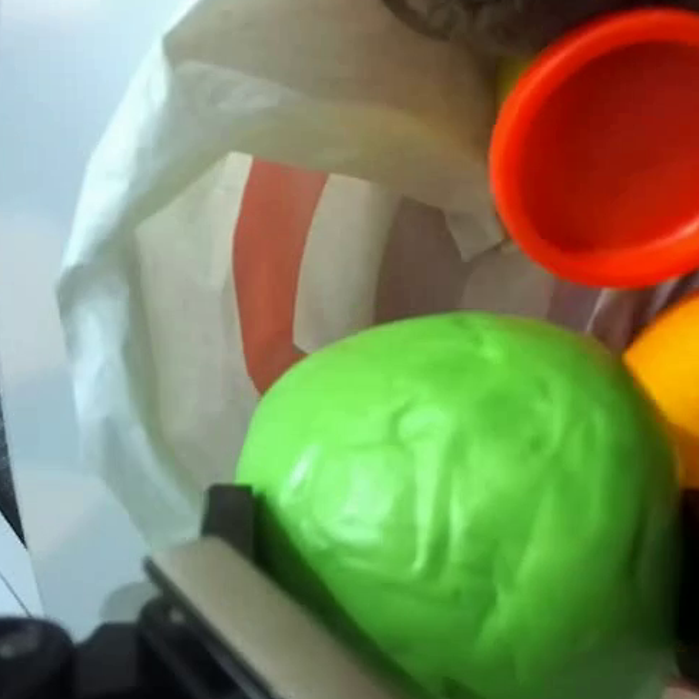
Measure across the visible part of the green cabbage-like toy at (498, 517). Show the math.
Physical size: about 7.1 cm
Endpoints: (319, 352), (668, 673)
Size in the image = sqrt((668 - 319)^2 + (673 - 352)^2) = 474 px
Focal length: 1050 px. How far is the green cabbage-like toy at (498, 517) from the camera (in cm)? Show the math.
Depth = focal length * physical size / size in the image = 1050 * 7.1 / 474 = 15.7 cm
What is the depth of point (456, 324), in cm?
16.3
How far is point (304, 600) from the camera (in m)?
0.16
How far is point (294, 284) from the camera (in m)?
0.26
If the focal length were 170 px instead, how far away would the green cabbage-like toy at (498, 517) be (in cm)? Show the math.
Depth = focal length * physical size / size in the image = 170 * 7.1 / 474 = 2.5 cm
